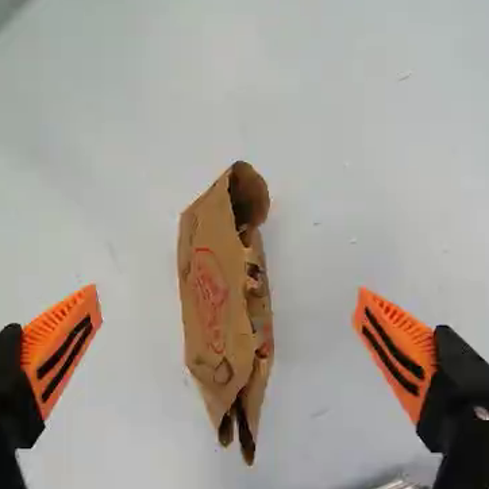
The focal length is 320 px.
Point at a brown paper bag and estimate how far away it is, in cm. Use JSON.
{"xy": [222, 258], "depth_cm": 47.9}
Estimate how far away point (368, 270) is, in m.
0.726
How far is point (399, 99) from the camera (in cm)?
76.9
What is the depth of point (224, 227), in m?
0.463
